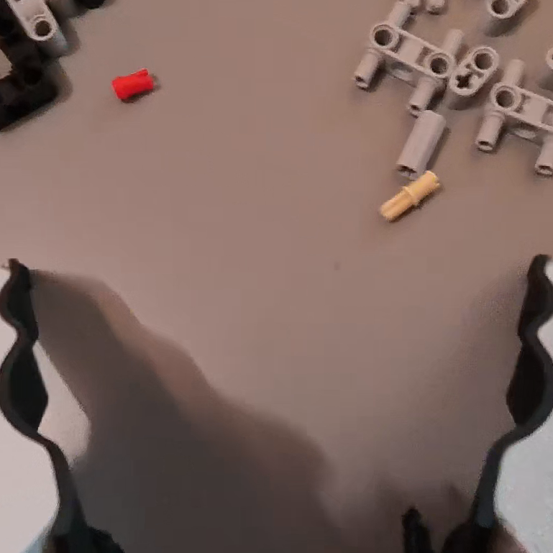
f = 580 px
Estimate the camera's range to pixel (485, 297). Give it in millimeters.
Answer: 144 millimeters
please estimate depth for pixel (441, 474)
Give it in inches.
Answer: 5.3 inches
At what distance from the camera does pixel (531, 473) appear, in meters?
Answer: 0.074 meters
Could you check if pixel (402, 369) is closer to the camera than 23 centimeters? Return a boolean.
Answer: true
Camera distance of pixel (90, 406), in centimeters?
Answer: 13.9 centimeters
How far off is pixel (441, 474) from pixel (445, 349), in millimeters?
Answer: 30 millimeters
